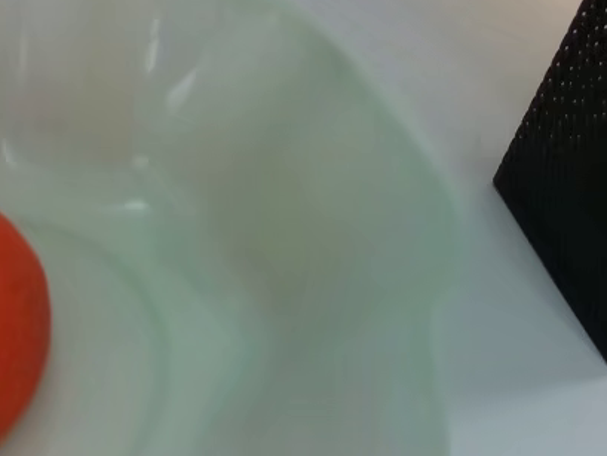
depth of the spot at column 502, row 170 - 11.1in
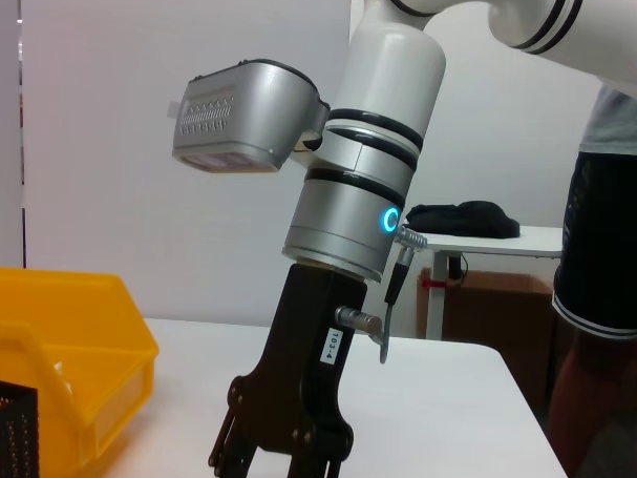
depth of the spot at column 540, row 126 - 104.1in
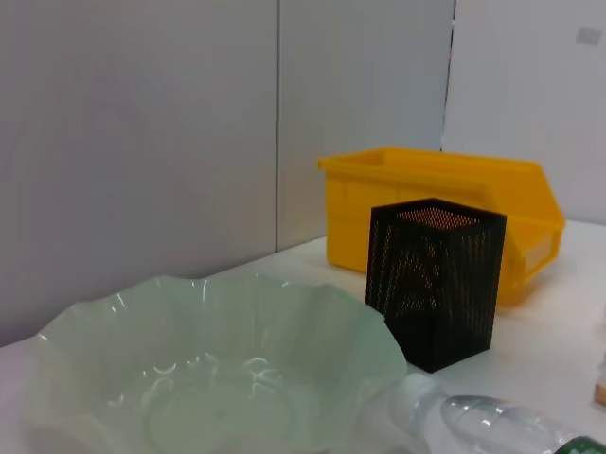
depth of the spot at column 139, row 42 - 19.3in
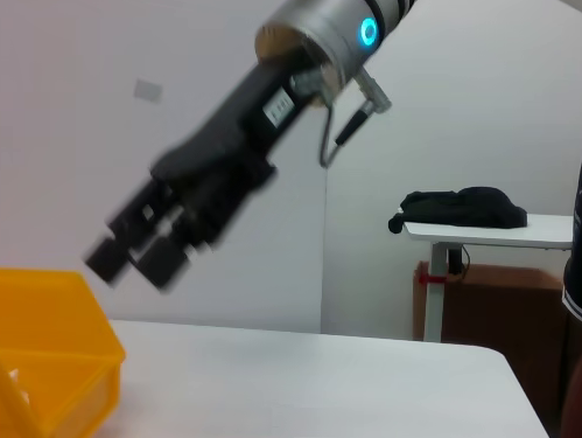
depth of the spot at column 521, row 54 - 103.0in
